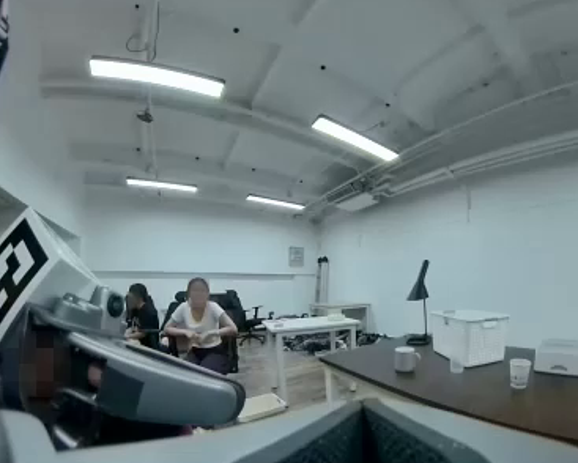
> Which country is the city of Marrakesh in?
Morocco
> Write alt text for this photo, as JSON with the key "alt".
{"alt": "Wide-angle view of a white-walled room with people seated at the back and a dark table on the right"}
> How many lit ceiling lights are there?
Four lights
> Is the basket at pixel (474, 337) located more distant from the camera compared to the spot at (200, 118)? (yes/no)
No.
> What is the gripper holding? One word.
Nothing
